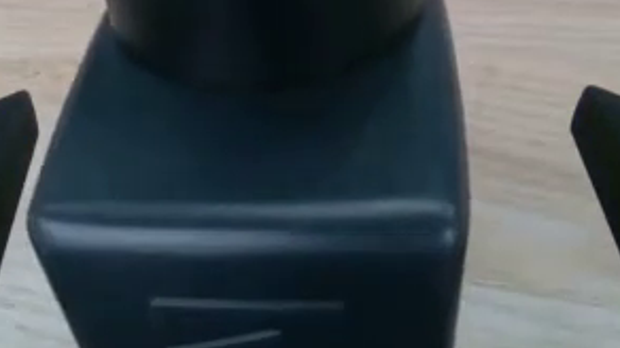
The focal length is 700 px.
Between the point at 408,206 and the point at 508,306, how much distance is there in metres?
0.119

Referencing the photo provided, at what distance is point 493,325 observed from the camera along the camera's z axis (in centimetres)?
16.2

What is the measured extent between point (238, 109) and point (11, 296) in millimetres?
134

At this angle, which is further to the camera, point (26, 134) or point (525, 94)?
point (525, 94)

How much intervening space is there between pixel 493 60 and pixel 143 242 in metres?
0.192

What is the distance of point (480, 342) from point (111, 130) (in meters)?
0.119

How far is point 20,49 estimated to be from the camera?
0.251 meters

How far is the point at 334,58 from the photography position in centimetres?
6.4

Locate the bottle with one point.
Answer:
(251, 247)

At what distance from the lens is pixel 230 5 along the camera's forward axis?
0.059m

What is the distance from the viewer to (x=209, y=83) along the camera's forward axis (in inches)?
2.51

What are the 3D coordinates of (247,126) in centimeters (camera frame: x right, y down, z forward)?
(-0.5, -0.4, 6.0)

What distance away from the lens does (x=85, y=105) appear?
64 mm

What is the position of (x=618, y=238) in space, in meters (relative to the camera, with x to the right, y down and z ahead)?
(0.047, 0.010, 0.113)

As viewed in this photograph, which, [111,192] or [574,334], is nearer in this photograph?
[111,192]

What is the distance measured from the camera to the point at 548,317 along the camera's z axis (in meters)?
0.162

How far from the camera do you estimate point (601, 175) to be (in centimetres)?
11.8

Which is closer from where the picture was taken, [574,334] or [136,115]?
[136,115]
